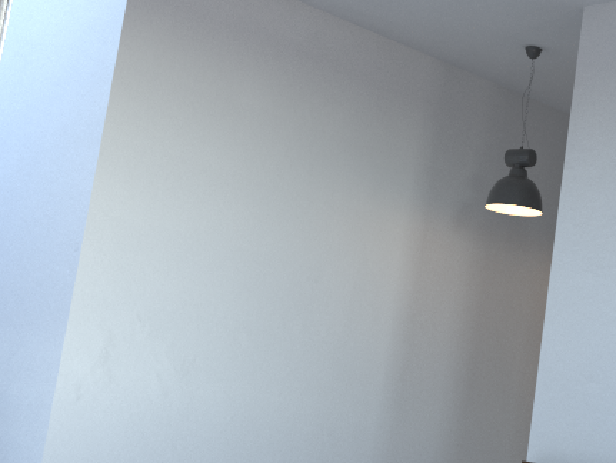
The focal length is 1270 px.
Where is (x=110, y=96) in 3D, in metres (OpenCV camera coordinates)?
(-0.88, -0.61, 5.71)

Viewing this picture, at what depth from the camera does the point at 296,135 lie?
6.38 metres

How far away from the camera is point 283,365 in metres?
6.32

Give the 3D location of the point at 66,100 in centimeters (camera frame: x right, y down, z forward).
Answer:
(-113, -62, 602)

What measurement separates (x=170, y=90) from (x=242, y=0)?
62 centimetres

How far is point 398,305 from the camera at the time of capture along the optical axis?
6807mm

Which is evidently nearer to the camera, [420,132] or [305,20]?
[305,20]

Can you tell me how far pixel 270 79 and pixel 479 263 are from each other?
5.78ft

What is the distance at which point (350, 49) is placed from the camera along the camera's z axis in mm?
6612

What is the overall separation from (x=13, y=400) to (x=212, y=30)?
195 cm

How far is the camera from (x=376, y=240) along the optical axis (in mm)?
6713

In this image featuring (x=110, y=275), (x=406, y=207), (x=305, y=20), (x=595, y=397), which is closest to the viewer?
(x=595, y=397)

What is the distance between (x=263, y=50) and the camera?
625 centimetres

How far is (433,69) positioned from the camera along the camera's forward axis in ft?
22.9

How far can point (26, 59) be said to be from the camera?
6.45m

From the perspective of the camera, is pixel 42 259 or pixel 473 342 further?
pixel 473 342

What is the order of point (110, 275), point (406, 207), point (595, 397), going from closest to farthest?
point (595, 397), point (110, 275), point (406, 207)

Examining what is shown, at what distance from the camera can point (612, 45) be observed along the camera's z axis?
18.4ft

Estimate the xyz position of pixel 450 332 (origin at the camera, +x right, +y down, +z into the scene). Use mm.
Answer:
(800, 563, 7058)

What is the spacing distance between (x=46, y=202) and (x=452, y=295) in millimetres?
2360

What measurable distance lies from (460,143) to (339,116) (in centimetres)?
91

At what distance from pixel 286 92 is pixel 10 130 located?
1.40m

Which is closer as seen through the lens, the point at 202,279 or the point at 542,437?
the point at 542,437
